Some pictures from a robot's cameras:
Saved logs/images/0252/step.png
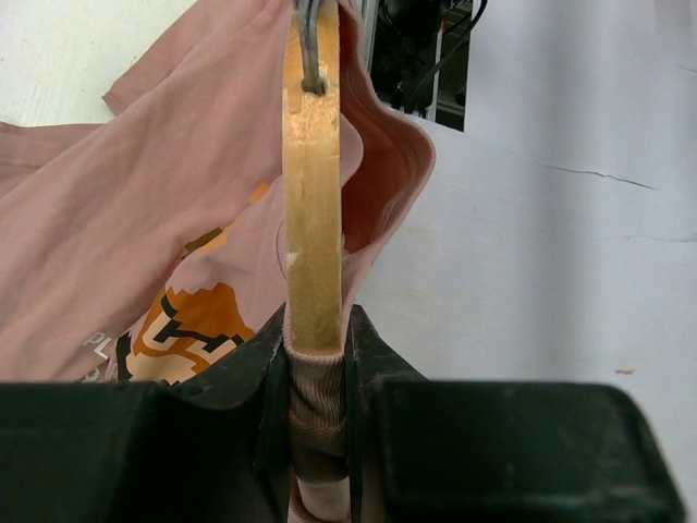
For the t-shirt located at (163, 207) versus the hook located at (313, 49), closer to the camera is the hook.
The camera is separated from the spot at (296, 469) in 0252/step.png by 104 mm.
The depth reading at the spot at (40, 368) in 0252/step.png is 289 mm.
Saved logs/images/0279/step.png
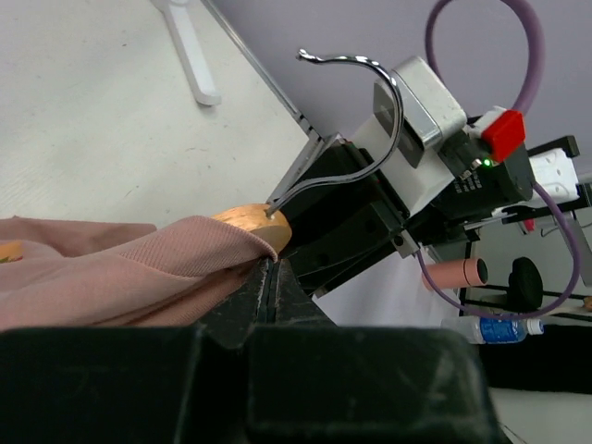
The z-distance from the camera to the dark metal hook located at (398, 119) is 167 mm.
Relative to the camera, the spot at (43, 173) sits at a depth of 387 mm.
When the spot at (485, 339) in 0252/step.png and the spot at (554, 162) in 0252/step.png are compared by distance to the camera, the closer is the spot at (485, 339) in 0252/step.png.
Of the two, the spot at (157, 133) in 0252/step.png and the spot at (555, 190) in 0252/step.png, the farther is the spot at (555, 190) in 0252/step.png.
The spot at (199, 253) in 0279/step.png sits 131 mm from the camera.
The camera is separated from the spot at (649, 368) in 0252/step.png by 468 mm.
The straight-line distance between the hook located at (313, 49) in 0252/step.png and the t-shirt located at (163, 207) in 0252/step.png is 276 mm.
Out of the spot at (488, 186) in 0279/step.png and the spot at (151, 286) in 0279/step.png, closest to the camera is the spot at (151, 286) in 0279/step.png.
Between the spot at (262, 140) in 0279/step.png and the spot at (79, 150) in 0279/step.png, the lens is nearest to the spot at (79, 150) in 0279/step.png.
